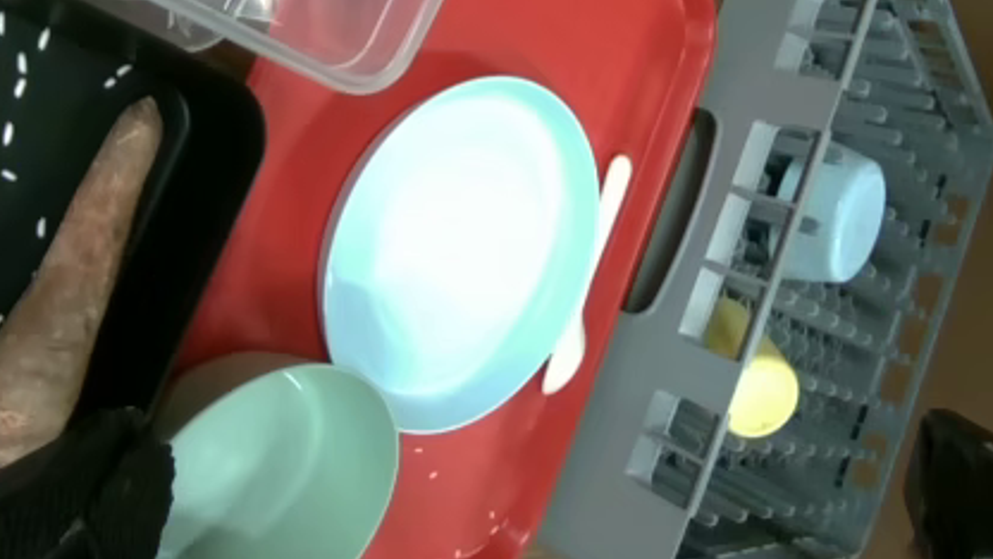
How much should the claw move across and up or down to aim at the dishwasher rack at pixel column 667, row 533?
=> 7.8 cm right / 33.0 cm down
Going 10 cm along the direction the fingers point: short of the dishwasher rack still?
=> yes
